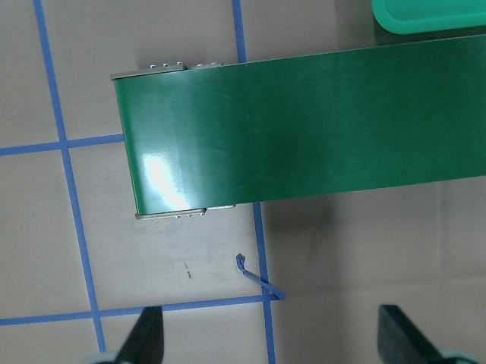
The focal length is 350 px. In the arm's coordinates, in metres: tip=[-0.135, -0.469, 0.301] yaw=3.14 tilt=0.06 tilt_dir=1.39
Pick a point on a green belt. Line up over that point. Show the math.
Green belt: pixel (382, 117)
Where the gripper would land: (258, 200)
Gap right in the image ≈ 0.132 m
Gap up in the image ≈ 0.090 m
Image right, in the arm's axes = (cos(yaw), sin(yaw)) = (cos(3.14), sin(3.14)) = (-1.000, 0.002)
Image up, in the arm's axes = (-sin(yaw), cos(yaw)) = (-0.002, -1.000)
Move = gap right × image right + gap up × image up = 0.132 × (-1.000, 0.002) + 0.090 × (-0.002, -1.000) = (-0.132, -0.090) m
Goal = tip + move = (-0.135, -0.469) + (-0.132, -0.090) = (-0.267, -0.559) m
Distance to move = √((-0.132)² + (-0.090)²) = 0.160 m
Already lined up (within 0.02 m)? 0.160 ≥ 0.02, so no
